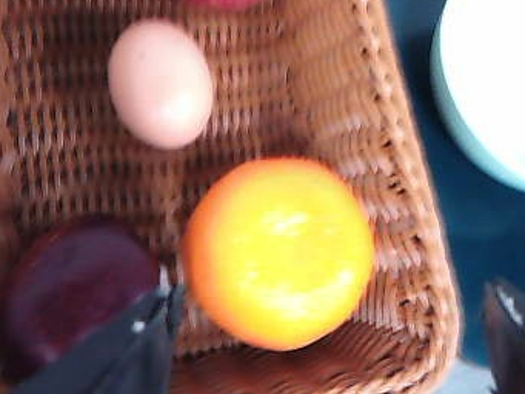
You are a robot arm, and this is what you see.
From the image, the width of the orange at 279,237 is estimated at 74 millimeters.
When the dark maroon apple at 83,271 and the basket at 13,145 are compared by distance to the camera, the closer is the dark maroon apple.
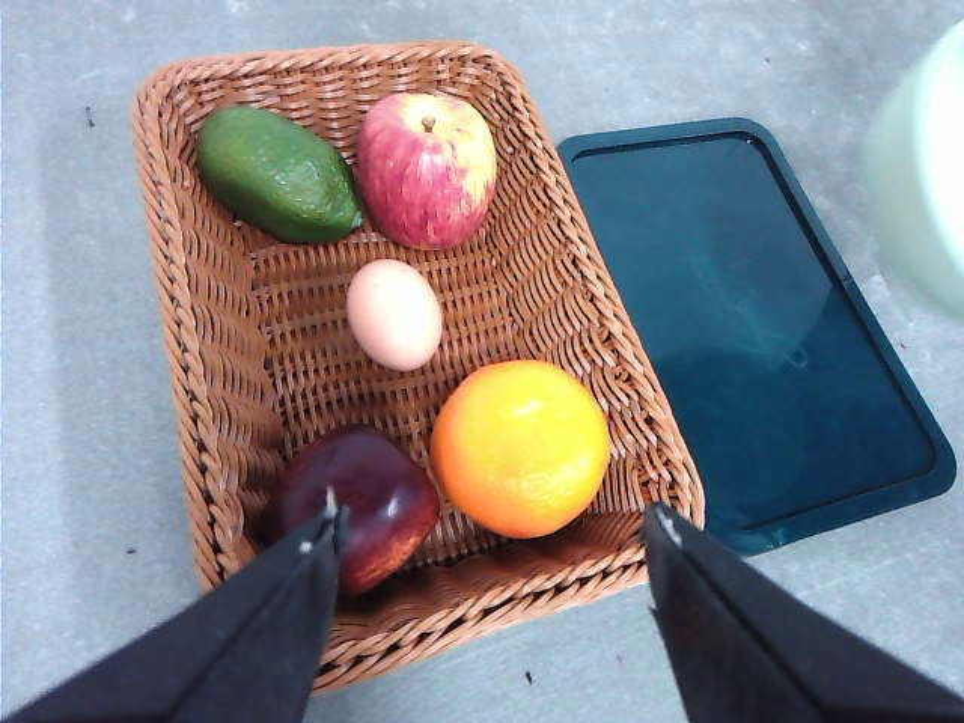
From the image, the width of the red apple at 427,151 is estimated at 67 millimeters.
When the basket at 268,368 and the orange at 520,436 are compared by distance to the camera, the closer is the orange.
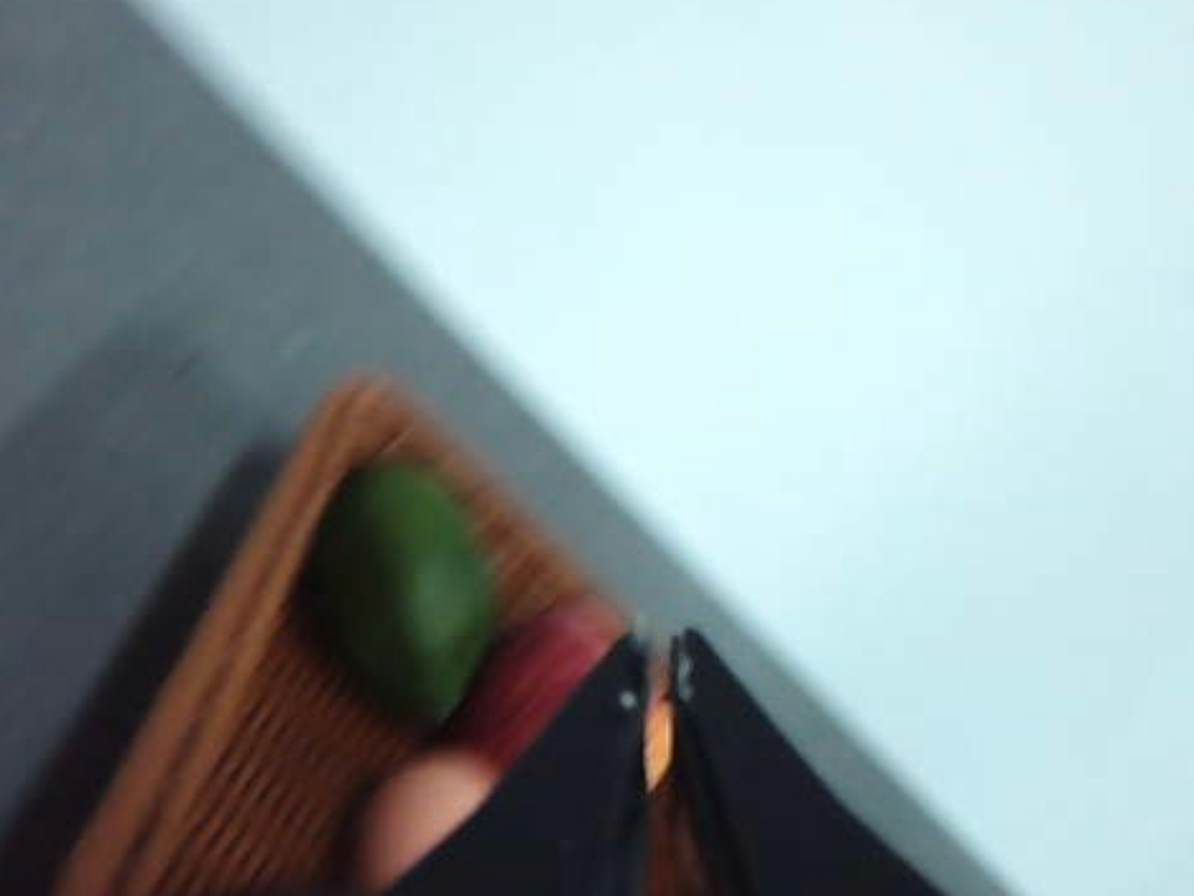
From the image, the width of the green vegetable at 396,562 is estimated at 54 millimeters.
